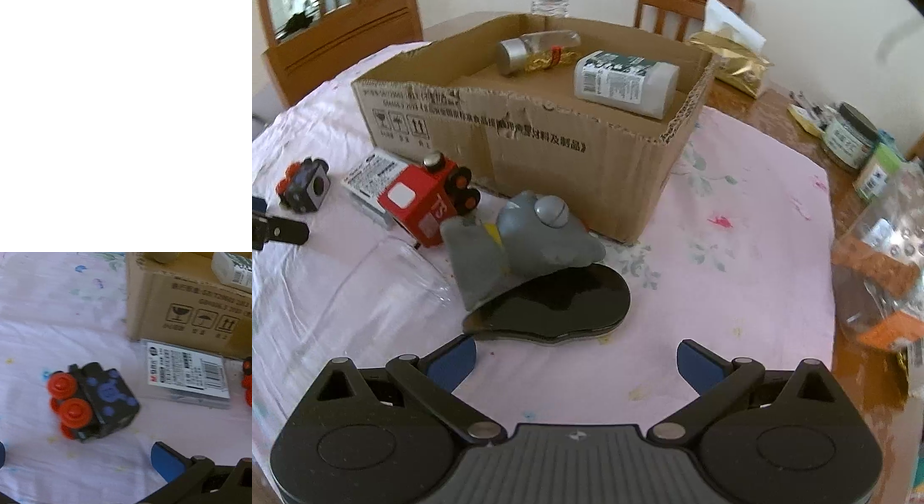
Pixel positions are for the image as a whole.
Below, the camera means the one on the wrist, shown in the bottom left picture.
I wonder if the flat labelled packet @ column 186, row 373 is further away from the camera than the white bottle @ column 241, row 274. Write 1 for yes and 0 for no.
0
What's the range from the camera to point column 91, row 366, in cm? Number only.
14.9
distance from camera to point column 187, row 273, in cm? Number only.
28.8
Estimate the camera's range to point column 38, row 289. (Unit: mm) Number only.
229
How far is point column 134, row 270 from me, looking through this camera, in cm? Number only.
17.1
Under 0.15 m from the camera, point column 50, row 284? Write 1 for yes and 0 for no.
0
